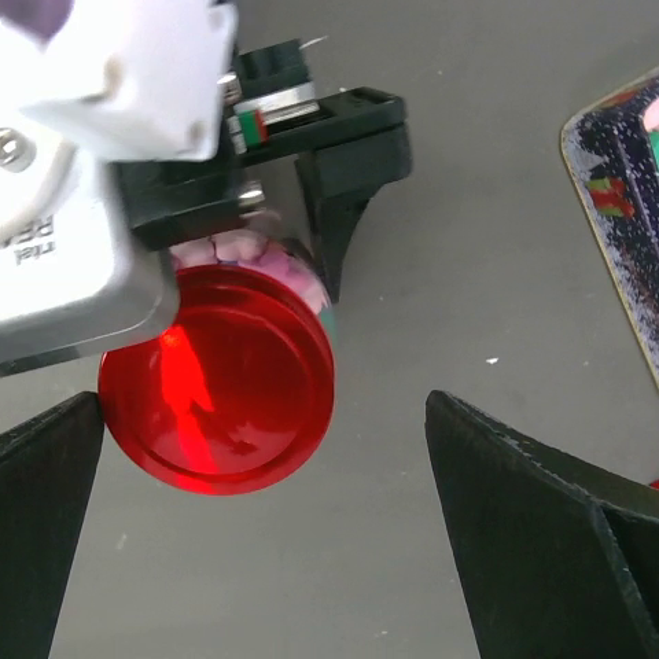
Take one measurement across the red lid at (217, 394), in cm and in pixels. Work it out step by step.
Actual size ≈ 6.4 cm
Edges: (148, 471), (301, 301)
Size in the image = √((301 − 148)² + (471 − 301)²) = 229 px
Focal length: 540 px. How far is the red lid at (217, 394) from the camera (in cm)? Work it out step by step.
Distance from the camera = focal length × actual size ÷ size in the image = 540 × 6.4 ÷ 229 = 15.1 cm
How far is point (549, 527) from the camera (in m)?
0.084
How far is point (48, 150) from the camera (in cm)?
6.6
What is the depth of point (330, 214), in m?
0.166
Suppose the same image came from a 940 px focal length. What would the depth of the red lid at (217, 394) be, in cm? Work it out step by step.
Distance from the camera = focal length × actual size ÷ size in the image = 940 × 6.4 ÷ 229 = 26.3 cm
